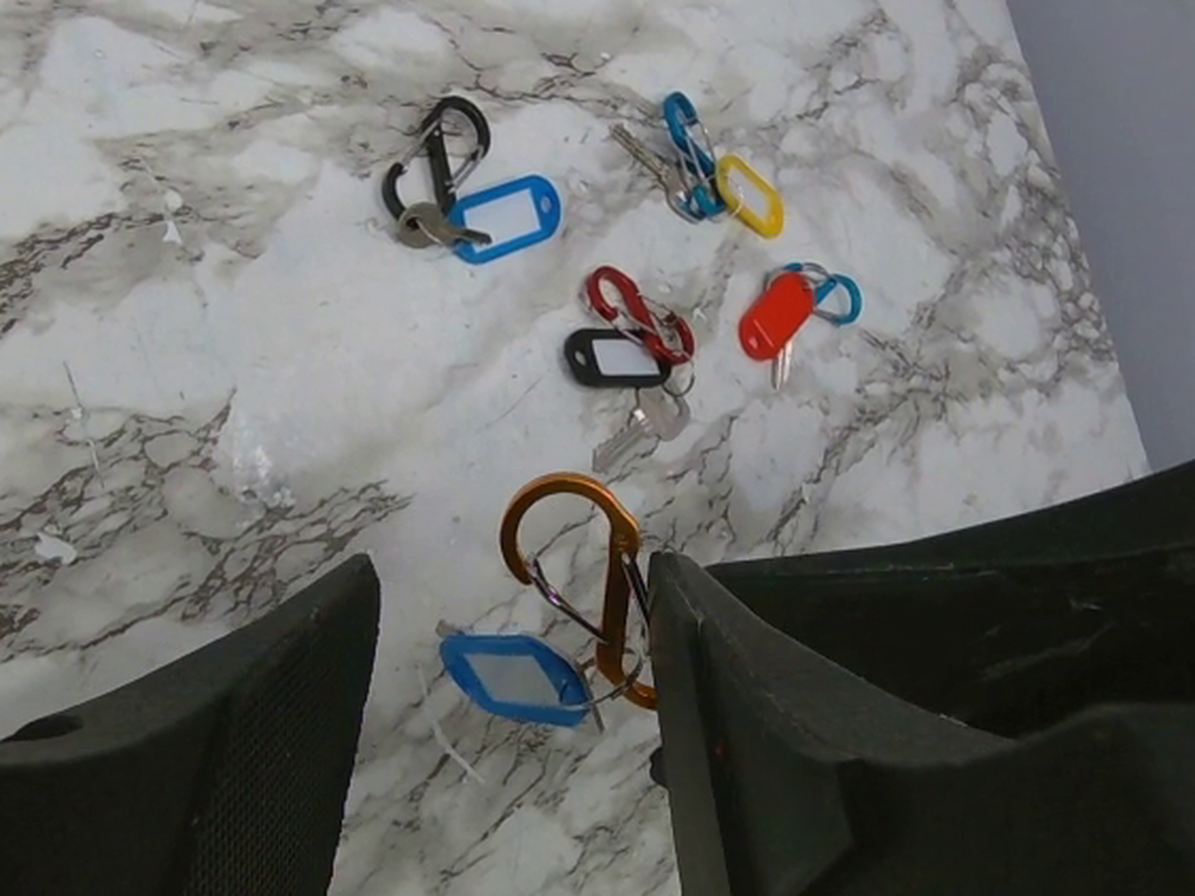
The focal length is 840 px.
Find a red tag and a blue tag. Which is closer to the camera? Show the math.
Red tag: at (784, 308), depth ≈ 35.5 cm
Blue tag: at (525, 204), depth ≈ 28.3 cm
Compare the depths: 28.3 < 35.5
Answer: blue tag
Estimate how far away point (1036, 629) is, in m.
0.154
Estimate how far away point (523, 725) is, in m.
0.259
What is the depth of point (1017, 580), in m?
0.146
